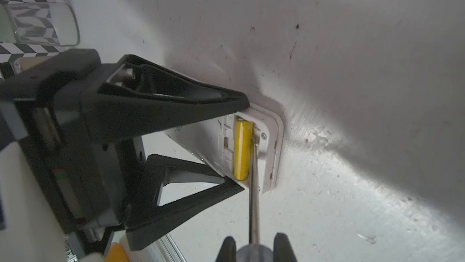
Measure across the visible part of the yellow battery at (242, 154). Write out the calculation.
Physical size ≈ 4.0 cm
Edges: (240, 180), (245, 121)
Apparent size = √((245 - 240)² + (180 - 121)²) = 59 px
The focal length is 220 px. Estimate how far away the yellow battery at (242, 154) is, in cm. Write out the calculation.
Depth = focal length × physical size / apparent size = 220 × 4.0 / 59 = 14.9 cm
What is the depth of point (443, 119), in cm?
8.1
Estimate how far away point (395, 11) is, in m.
0.08
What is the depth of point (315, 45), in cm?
10.6
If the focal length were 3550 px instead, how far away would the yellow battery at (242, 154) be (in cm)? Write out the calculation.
Depth = focal length × physical size / apparent size = 3550 × 4.0 / 59 = 240.7 cm
